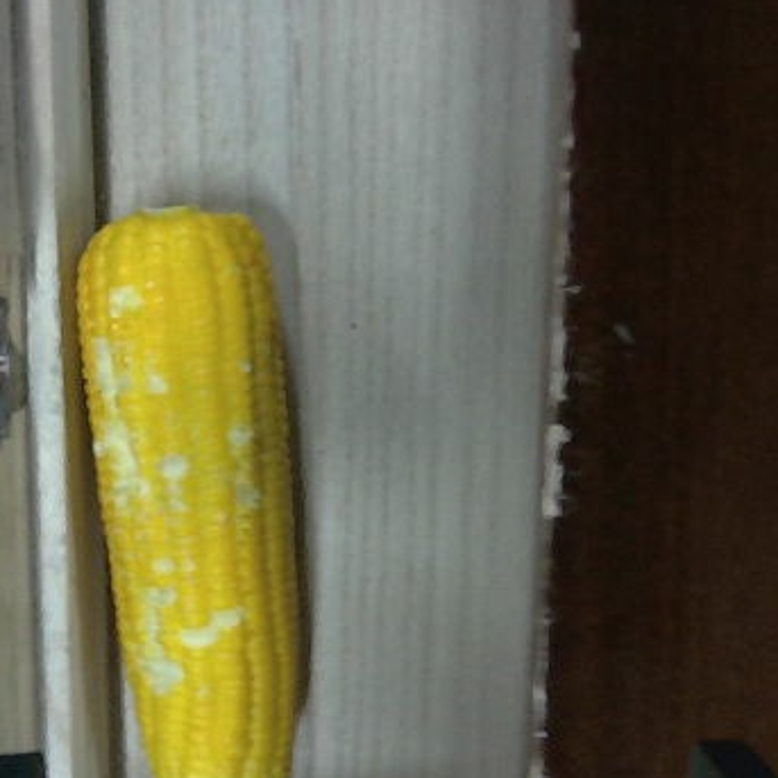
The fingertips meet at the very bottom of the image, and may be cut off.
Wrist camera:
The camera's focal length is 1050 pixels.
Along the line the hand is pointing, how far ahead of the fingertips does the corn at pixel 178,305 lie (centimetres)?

about 9.6 centimetres

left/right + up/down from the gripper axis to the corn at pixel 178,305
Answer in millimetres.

36 millimetres to the left, 69 millimetres up

